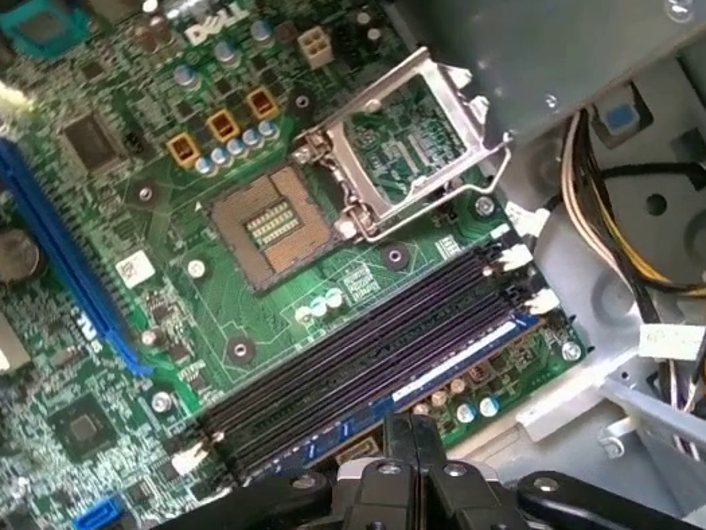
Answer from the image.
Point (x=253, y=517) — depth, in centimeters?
Maybe 9.5 centimeters.

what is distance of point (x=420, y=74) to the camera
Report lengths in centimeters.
The camera is 20.3 centimeters from point (x=420, y=74).

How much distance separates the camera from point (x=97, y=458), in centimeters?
The depth is 22.3 centimeters.

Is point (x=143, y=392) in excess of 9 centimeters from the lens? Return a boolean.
True

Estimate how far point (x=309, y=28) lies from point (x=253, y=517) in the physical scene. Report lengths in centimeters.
Roughly 19.2 centimeters in a straight line.

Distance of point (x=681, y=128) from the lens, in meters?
Approximately 0.234 meters.

